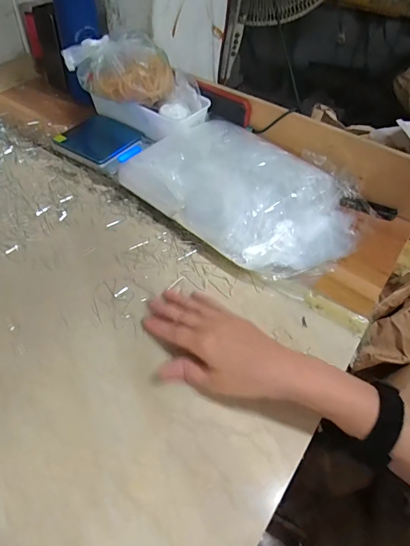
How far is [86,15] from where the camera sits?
23.58 inches

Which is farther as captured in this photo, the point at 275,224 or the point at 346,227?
the point at 346,227

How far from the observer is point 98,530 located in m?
0.295

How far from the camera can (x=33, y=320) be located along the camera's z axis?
1.340 feet

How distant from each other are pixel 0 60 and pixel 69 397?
0.720 meters

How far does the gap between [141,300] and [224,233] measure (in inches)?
4.94

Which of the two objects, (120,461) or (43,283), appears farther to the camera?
(43,283)

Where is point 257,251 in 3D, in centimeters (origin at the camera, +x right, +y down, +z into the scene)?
(6.0, -2.4, 45.3)

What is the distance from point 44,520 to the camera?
296 millimetres

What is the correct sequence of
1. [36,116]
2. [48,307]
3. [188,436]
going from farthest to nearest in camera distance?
1. [36,116]
2. [48,307]
3. [188,436]

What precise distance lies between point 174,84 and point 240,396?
0.460 metres

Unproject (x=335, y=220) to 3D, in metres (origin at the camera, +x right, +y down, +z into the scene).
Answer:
(0.170, -0.068, 0.511)

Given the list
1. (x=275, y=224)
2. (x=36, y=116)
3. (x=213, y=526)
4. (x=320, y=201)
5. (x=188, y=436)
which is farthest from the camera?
(x=36, y=116)

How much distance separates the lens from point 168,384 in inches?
14.62

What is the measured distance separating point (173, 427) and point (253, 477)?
79 mm

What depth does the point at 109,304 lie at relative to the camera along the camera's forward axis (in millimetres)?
429

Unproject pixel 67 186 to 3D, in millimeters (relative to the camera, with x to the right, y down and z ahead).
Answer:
(-193, -121, 551)

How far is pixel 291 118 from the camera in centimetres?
57.7

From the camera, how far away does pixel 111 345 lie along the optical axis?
39.8cm

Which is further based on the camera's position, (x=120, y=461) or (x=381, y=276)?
(x=381, y=276)

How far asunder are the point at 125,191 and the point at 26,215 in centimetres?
13.2

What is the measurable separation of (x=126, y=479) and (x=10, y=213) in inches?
14.18

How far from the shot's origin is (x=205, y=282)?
0.460 m
